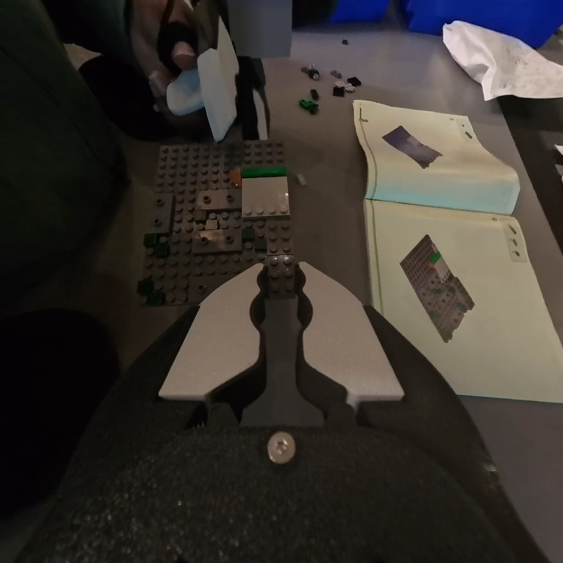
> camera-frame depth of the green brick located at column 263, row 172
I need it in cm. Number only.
16.7
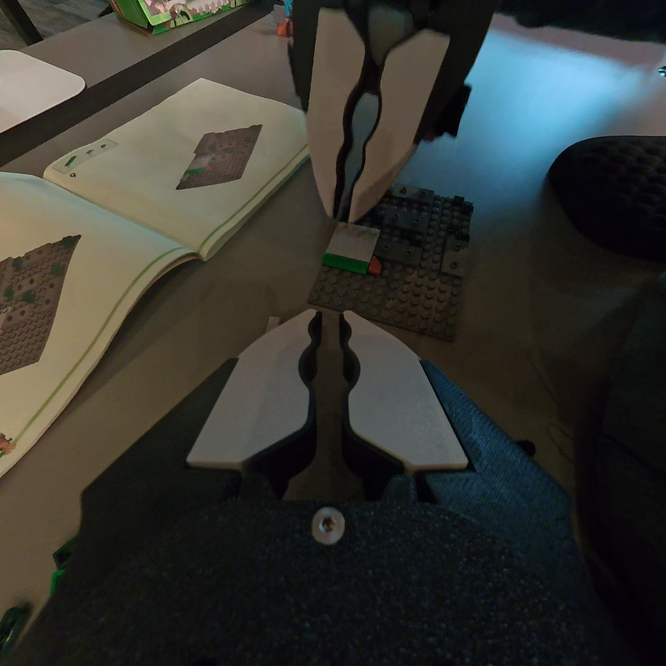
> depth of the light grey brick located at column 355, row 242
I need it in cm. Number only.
20.5
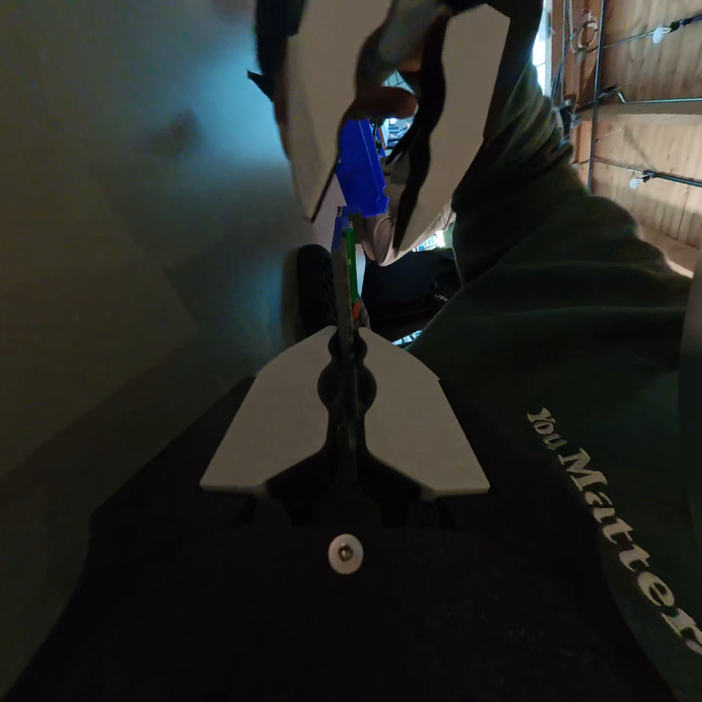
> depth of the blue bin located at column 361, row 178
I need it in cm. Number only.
57.3
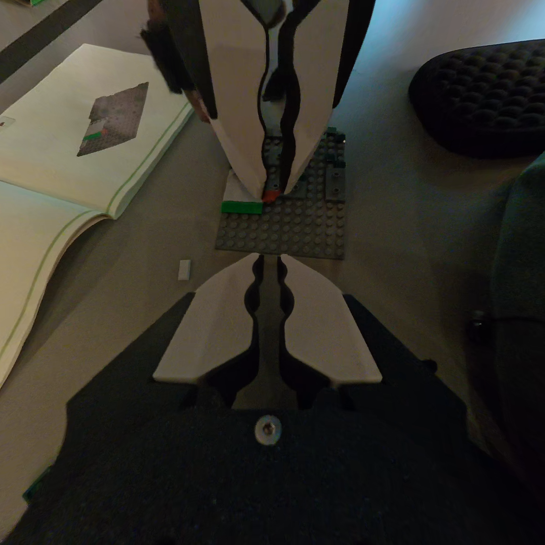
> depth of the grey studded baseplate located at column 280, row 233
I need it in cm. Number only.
17.6
